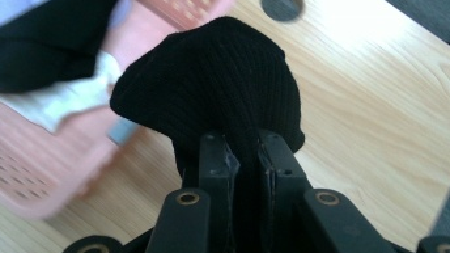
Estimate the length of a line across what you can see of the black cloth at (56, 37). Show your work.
Physical size ≈ 7.2 cm
Endpoints: (40, 5), (77, 78)
Apparent size = √((77 - 40)² + (78 - 5)²) = 82 px
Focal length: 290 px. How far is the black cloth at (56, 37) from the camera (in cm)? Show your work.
Depth = focal length · physical size / apparent size = 290 · 7.2 / 82 = 25.5 cm
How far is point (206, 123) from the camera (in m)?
0.11
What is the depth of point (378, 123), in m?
0.29
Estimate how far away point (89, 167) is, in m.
0.17
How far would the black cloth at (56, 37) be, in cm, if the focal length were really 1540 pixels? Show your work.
Depth = focal length · physical size / apparent size = 1540 · 7.2 / 82 = 135.2 cm
